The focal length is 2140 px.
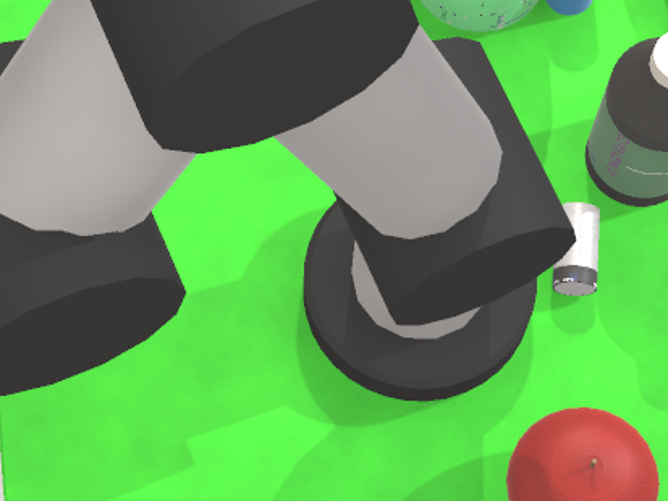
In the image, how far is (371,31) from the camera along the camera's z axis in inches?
29.46

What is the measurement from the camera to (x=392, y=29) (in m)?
0.755

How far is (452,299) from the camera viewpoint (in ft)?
3.634

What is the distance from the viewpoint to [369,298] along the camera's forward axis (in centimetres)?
121.3

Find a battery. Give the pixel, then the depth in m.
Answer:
(583, 256), 1.264 m

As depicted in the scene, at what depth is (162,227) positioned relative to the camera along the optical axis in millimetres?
1290

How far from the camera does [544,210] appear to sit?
1.064 m

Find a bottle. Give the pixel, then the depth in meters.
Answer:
(654, 118), 1.199 meters

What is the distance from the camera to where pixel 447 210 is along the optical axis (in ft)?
3.371

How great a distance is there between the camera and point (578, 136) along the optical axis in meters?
1.317
